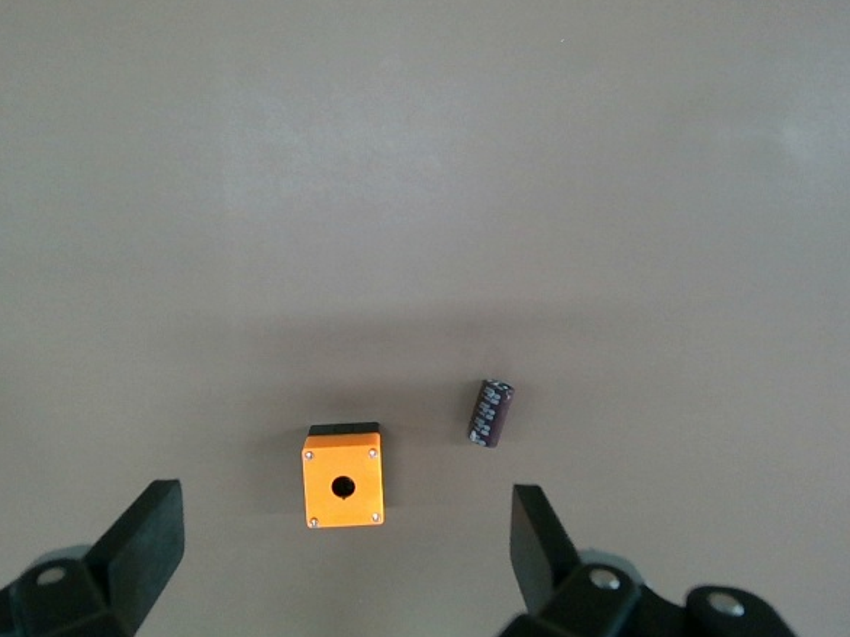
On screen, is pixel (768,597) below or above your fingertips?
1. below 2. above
1.
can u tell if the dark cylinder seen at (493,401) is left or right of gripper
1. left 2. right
2.
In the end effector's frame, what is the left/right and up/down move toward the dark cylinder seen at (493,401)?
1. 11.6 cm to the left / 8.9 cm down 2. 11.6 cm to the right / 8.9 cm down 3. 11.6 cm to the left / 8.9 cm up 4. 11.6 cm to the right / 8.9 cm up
2.
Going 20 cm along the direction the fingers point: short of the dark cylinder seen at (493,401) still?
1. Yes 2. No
1.
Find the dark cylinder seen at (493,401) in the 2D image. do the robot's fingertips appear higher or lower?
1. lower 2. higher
1.
